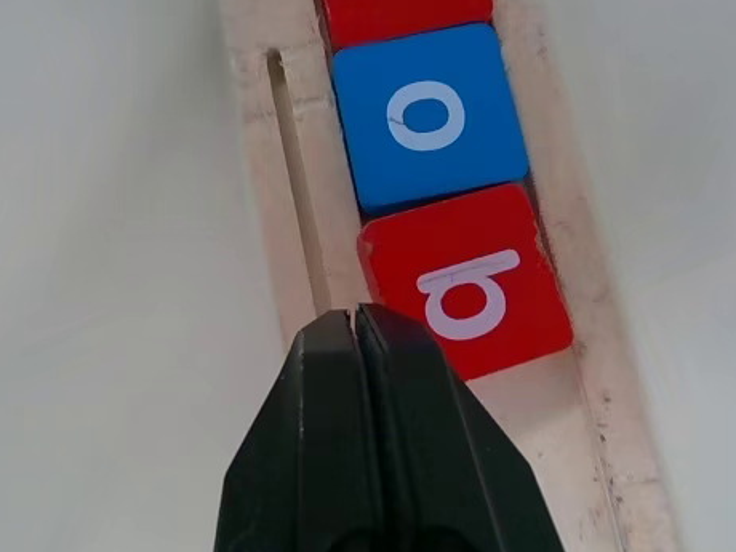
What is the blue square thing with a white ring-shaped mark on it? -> It is a blue letter block marked with an "o".
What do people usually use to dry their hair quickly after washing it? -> A hair dryer.
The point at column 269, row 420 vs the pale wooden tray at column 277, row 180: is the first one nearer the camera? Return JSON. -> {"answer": true}
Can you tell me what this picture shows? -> A dark gripper reaches toward a pale wooden tray holding red and blue letter blocks on a white surface.
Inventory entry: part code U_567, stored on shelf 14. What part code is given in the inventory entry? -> The part code is U_567.
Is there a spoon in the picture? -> No, there isn't.
